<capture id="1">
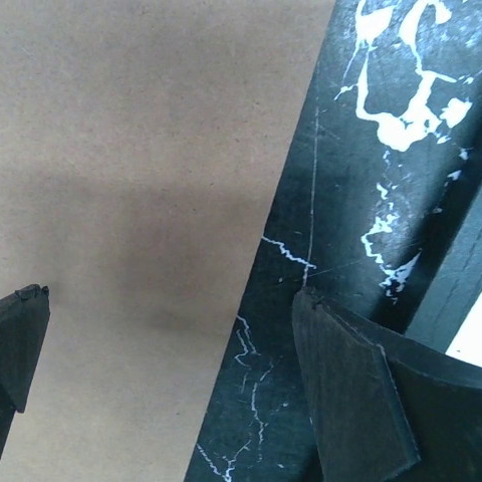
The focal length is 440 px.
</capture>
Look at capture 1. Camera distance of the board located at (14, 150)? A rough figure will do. 148 mm
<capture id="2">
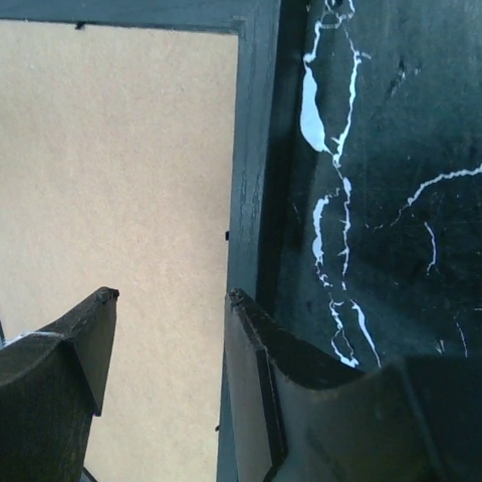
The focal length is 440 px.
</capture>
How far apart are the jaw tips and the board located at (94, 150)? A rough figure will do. 113 mm
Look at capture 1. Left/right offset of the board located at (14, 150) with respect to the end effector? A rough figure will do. 51 mm left
